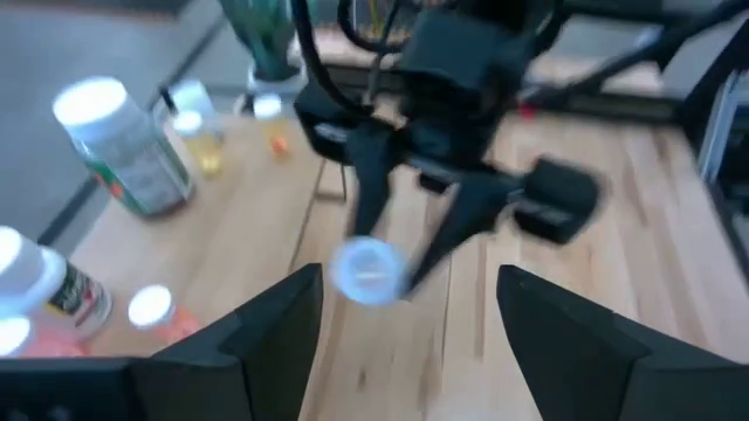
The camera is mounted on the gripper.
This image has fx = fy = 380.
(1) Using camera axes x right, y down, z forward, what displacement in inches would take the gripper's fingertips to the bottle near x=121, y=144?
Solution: (-8.0, -2.8, 6.8)
